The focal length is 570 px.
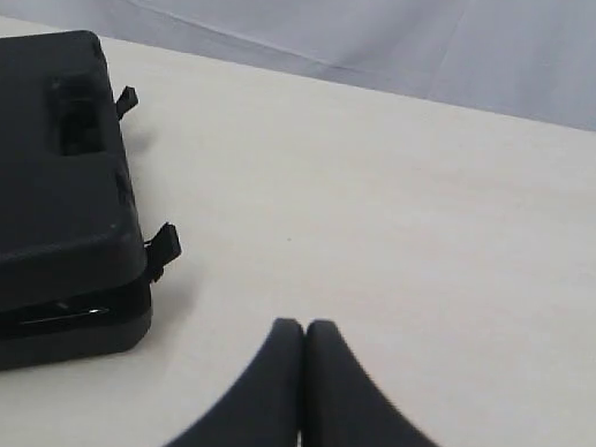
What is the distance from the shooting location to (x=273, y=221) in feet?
1.37

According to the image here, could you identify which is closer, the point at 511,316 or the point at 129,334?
the point at 129,334

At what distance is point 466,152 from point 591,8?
1.482 feet

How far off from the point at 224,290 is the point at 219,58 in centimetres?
78.3

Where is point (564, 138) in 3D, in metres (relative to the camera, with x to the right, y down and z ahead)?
(0.285, -0.091, 0.616)

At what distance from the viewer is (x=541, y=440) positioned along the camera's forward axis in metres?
0.30

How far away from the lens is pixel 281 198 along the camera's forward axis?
44.3cm

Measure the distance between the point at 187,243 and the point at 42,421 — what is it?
0.15m

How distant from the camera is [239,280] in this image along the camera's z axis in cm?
36.3

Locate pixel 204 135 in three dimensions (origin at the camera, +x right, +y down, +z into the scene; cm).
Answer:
(-8.3, -7.9, 50.6)

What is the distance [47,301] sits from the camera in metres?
0.27

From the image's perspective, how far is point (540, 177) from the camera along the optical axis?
53.7cm

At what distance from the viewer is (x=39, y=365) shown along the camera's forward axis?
295 mm

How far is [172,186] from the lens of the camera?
17.09 inches

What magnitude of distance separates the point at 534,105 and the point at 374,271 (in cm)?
68.6

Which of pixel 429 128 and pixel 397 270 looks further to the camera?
pixel 429 128

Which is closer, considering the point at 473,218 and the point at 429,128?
the point at 473,218

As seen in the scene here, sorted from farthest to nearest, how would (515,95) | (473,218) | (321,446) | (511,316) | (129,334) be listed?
1. (515,95)
2. (473,218)
3. (511,316)
4. (129,334)
5. (321,446)

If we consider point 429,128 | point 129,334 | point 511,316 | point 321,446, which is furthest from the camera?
point 429,128

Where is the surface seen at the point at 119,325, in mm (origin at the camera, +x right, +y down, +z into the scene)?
(-93, 53, 297)

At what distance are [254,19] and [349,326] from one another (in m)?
0.79

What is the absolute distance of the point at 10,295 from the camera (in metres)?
0.26

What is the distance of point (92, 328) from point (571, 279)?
0.33 metres
